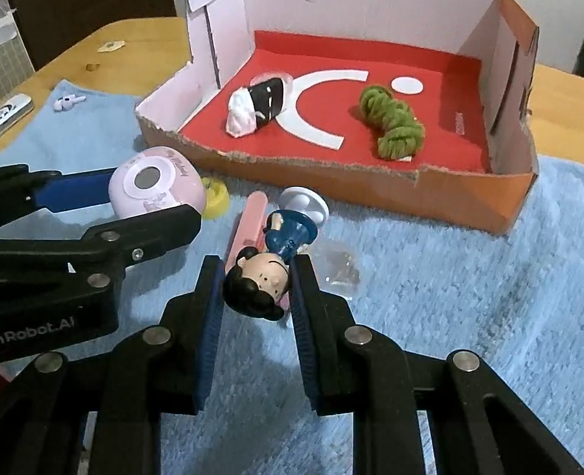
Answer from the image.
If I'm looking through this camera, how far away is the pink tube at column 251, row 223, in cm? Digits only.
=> 20.1
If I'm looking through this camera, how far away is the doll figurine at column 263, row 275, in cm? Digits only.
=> 11.2
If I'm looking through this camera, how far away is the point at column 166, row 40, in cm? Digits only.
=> 44.8
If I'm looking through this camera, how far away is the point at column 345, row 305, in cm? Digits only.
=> 9.6
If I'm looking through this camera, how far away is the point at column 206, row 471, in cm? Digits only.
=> 14.1
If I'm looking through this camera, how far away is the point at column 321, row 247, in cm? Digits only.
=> 21.3
